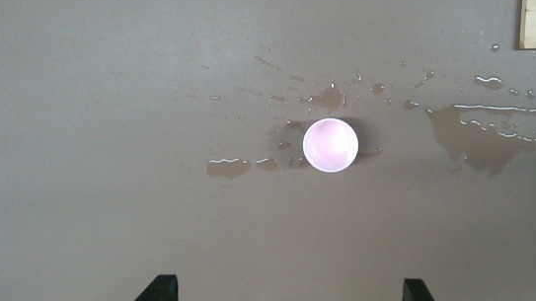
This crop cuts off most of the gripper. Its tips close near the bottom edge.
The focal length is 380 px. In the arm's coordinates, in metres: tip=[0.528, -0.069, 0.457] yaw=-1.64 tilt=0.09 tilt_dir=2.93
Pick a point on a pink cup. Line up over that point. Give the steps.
Pink cup: at (330, 141)
Where the gripper would land: (311, 149)
Offset right in the picture ~ 0.026 m
Offset up in the picture ~ 0.009 m
Picture right, in the arm's axes = (cos(yaw), sin(yaw)) = (cos(-1.64), sin(-1.64)) = (-0.069, -0.998)
Picture up, in the arm's axes = (-sin(yaw), cos(yaw)) = (0.998, -0.069)
Move = offset right * picture right + offset up * picture up = 0.026 * (-0.069, -0.998) + 0.009 * (0.998, -0.069) = (0.007, -0.027) m
Target = tip + move = (0.528, -0.069) + (0.007, -0.027) = (0.535, -0.096) m
Length of the move = sqrt(0.007**2 + (-0.027)**2) = 0.028 m
Lined up to begin with (within 0.02 m)? 0.028 >= 0.02, so no
